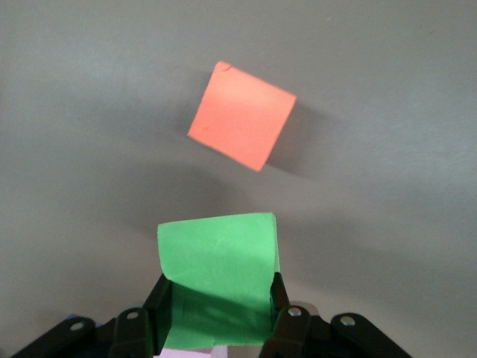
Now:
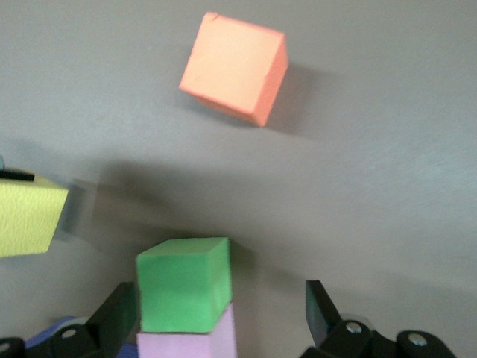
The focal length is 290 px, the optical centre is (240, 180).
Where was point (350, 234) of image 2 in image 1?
[335, 265]
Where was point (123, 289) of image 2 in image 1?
on the gripper
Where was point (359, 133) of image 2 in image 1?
[354, 177]
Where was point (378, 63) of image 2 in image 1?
[381, 112]
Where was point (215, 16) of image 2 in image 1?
[228, 66]
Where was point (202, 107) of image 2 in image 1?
hidden
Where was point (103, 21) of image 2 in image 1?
[98, 28]
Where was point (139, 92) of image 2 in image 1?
[139, 111]
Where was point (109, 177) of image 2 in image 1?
[109, 193]
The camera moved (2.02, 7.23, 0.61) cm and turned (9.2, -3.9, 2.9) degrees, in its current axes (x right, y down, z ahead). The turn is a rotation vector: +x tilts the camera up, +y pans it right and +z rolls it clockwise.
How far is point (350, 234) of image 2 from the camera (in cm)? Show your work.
In image 1: (335, 265)
Lens distortion: small
Without the rotation = (335, 265) rotated by (-9.2, 3.9, -2.9) degrees = (370, 316)
Parallax in y = 316 - 234 = 82 px
Pixels from centre = 316 - 180 = 136 px
Depth = (focal length * move down - pixels from centre * move ahead) / parallax = (290 * 7.23 - 136 * 0.61) / 82 = (2096.7 - 82.96) / 82 = 2013.74 / 82 = 24.6 cm
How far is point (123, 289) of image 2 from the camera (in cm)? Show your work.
In image 1: it moves with the camera, so can't triangulate
Depth: about 13.7 cm
